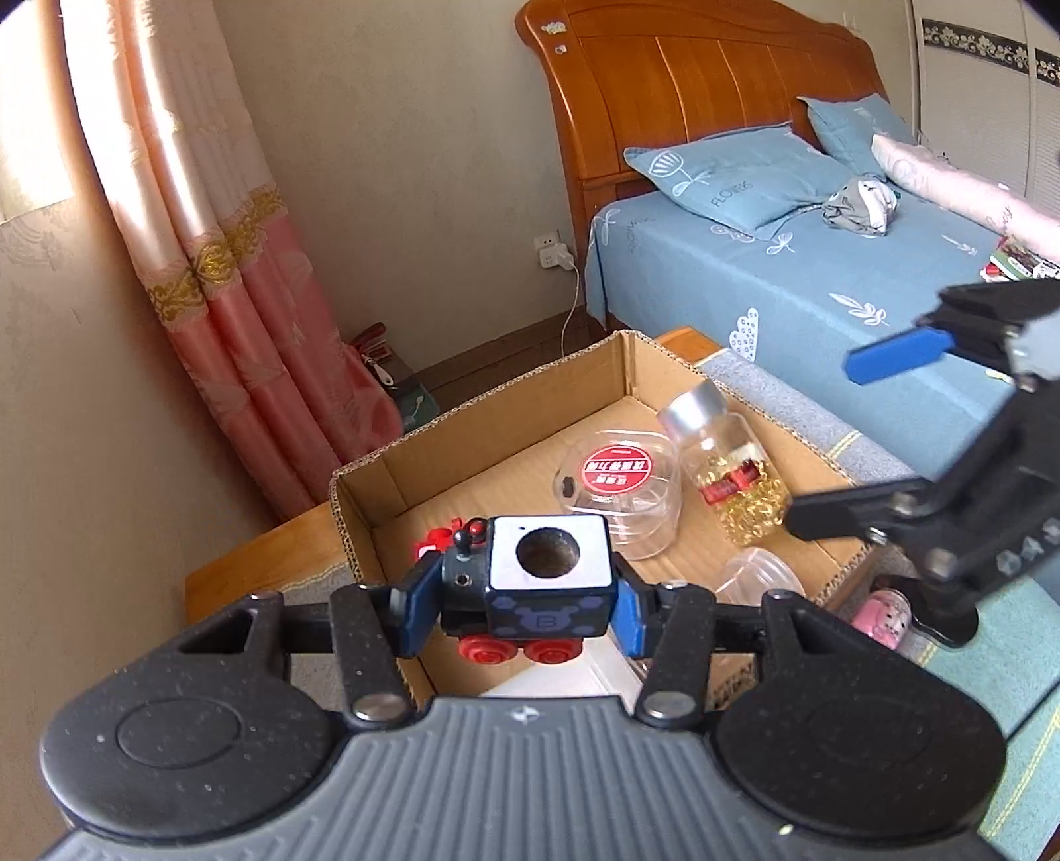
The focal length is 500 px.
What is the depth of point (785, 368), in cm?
78.6
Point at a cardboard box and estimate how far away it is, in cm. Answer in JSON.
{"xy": [491, 455], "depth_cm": 37.4}
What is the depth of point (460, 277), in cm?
132.4
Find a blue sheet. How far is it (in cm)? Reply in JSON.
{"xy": [796, 300], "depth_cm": 71.0}
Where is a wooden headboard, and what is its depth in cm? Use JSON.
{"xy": [638, 73], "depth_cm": 101.4}
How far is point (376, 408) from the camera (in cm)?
104.7
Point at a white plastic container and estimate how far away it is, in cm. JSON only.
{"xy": [623, 476], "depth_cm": 28.9}
